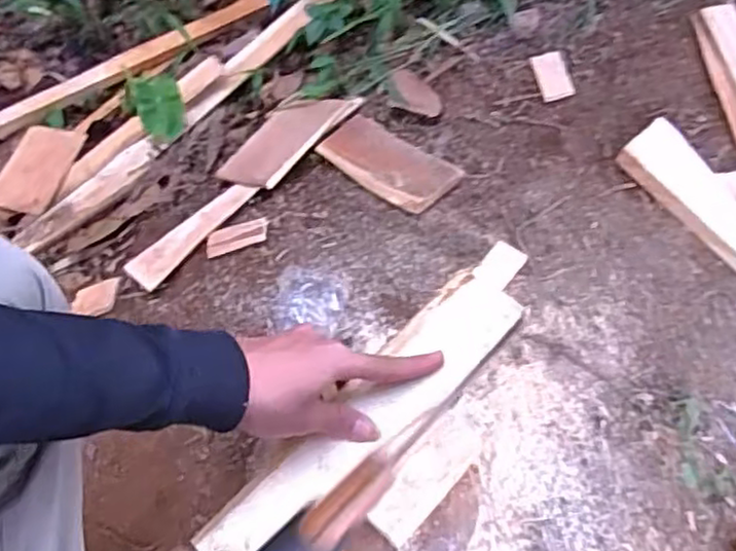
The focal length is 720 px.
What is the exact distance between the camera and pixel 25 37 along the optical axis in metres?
1.354

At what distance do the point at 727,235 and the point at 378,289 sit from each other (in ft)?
1.303

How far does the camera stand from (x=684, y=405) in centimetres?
77.4

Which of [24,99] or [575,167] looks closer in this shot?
[575,167]

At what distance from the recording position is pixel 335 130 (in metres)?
0.971

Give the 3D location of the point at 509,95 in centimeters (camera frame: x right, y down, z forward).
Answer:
(18.4, -23.6, 94.6)

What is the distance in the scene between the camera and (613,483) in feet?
2.422

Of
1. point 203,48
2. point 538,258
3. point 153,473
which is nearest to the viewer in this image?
point 153,473

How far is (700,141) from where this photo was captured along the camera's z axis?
884mm

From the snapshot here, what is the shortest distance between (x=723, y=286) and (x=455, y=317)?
42.1 cm

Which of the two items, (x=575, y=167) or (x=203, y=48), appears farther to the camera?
(x=203, y=48)

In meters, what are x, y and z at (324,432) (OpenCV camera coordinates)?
(-0.030, 0.107, 0.497)

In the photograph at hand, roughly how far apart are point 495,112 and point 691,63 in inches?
9.54

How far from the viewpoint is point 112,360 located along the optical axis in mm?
378

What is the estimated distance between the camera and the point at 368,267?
82.5cm

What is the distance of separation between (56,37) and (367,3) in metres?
0.647

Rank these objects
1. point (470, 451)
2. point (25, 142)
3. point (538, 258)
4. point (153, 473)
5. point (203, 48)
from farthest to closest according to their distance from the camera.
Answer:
point (203, 48)
point (25, 142)
point (538, 258)
point (153, 473)
point (470, 451)

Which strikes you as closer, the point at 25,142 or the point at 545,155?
the point at 545,155

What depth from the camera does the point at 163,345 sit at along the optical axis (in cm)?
40.6

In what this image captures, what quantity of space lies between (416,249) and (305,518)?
0.522 meters

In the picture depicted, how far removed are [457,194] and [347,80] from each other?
11.30 inches

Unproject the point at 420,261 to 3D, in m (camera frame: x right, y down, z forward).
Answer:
(0.059, -0.016, 0.821)

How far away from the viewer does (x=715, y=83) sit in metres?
0.898
